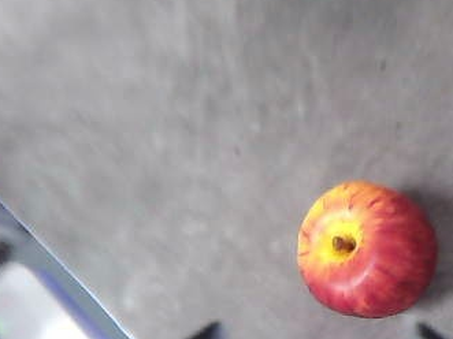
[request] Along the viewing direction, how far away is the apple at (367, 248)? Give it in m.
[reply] 0.309 m
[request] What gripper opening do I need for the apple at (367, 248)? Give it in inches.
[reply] 3.0 in
